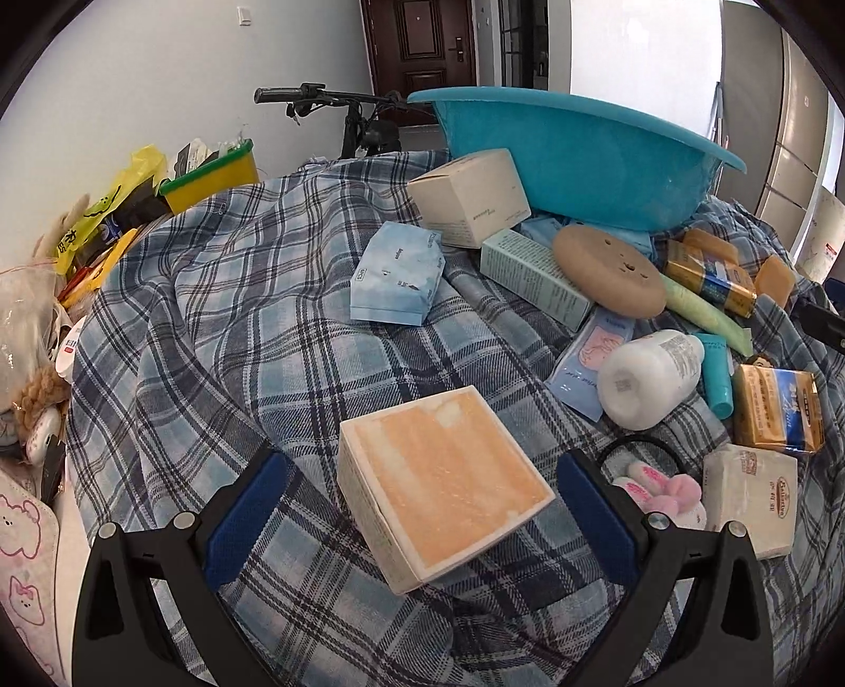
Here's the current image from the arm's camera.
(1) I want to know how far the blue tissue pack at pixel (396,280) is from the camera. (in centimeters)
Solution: Roughly 17.3 centimeters
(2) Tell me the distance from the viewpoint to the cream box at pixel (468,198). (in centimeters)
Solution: Roughly 18.9 centimeters
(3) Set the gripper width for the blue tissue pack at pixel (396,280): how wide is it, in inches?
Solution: Roughly 1.8 inches
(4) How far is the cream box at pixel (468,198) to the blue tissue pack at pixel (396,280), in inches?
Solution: Roughly 3.0 inches
